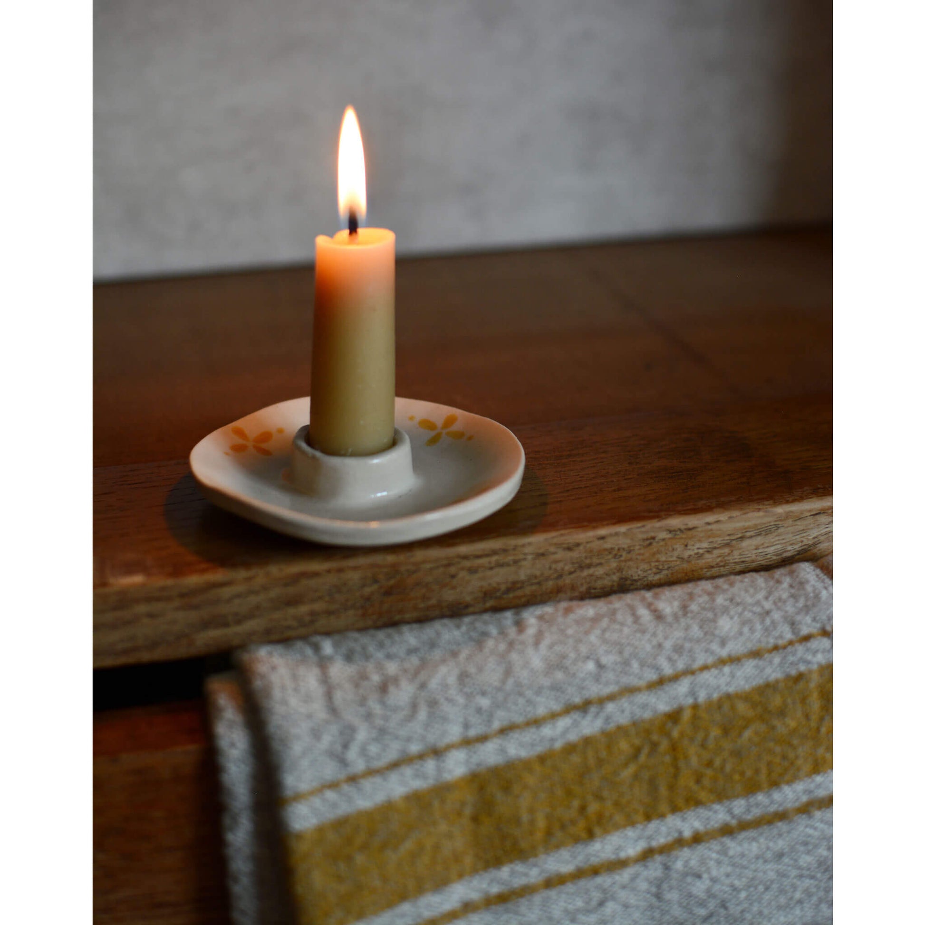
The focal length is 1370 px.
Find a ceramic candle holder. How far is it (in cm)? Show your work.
Location: (361, 486)
Endpoints: (192, 473), (523, 476)
Size in the image = √((523 - 192)² + (476 - 473)²) = 331 px
Real size ≈ 9.5 cm
Depth = focal length · real size / size in the image = 1370 · 9.5 / 331 = 39.3 cm
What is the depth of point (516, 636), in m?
0.390
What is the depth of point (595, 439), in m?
0.467
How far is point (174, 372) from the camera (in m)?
0.543
